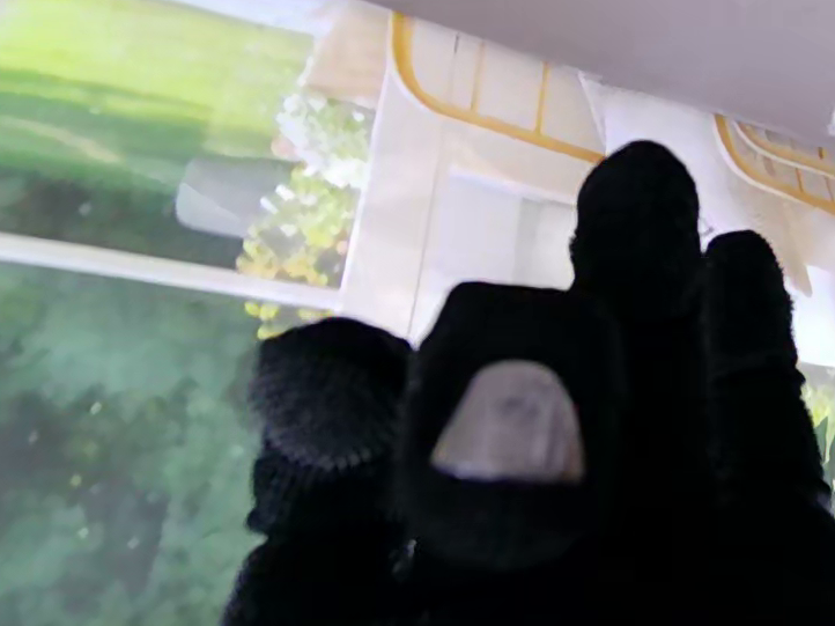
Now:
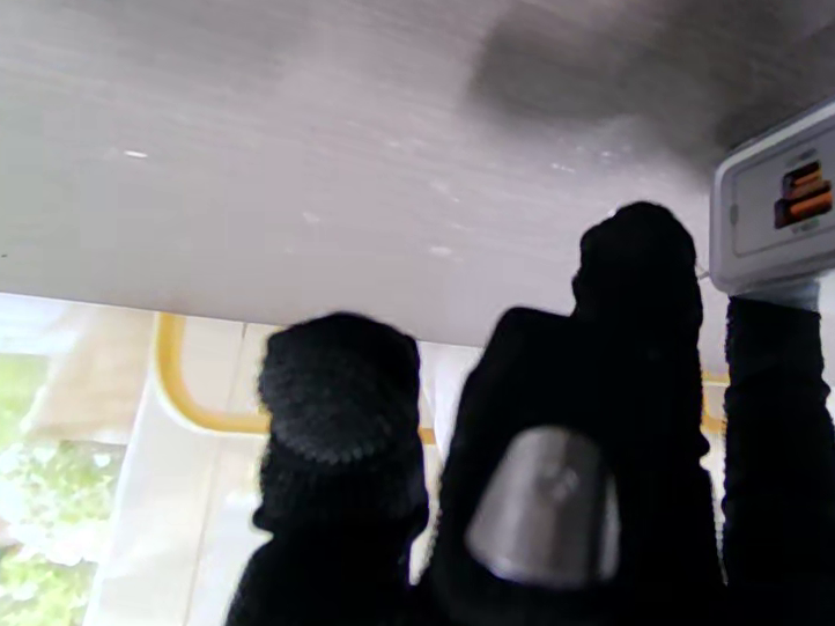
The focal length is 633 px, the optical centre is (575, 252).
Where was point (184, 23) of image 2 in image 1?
out of view
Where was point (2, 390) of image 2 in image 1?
[283, 52]
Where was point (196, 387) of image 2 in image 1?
[422, 78]
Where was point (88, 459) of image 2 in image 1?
[348, 114]
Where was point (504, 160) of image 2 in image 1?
out of view
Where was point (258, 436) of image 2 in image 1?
[471, 125]
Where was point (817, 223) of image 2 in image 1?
out of view
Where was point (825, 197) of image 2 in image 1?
out of view
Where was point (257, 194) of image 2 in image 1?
out of view
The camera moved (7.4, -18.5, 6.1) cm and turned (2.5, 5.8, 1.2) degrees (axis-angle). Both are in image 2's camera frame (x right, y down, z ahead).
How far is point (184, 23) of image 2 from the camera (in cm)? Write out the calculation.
Match in image 1: out of view, so can't triangulate
Estimated depth ≈ 9.4 cm
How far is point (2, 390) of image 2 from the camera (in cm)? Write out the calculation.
Match in image 1: (283, 52)
Lens distortion: too large to triangulate
Estimated depth ≈ 33.9 cm
